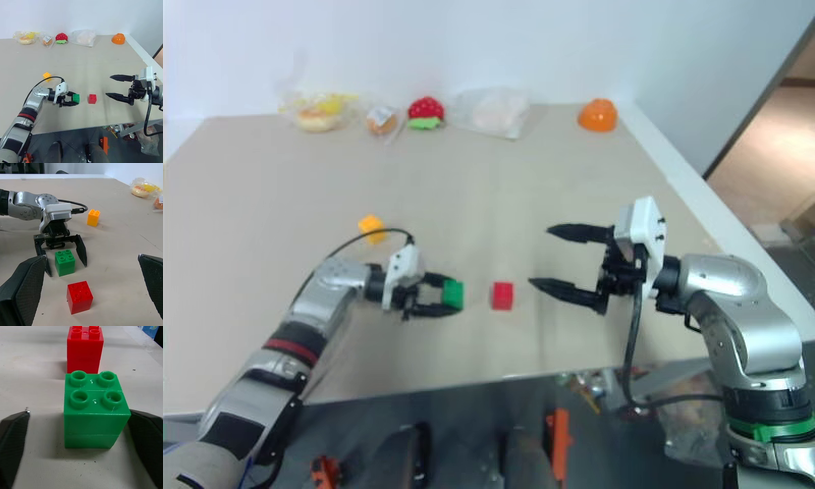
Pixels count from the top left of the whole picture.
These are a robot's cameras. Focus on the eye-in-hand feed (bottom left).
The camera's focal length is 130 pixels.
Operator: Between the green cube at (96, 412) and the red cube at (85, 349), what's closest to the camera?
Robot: the green cube
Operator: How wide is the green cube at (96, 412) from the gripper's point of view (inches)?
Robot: 1.3 in
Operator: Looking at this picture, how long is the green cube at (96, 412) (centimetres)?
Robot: 4.8 cm
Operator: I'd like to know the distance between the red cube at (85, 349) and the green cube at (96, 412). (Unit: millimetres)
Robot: 74 mm
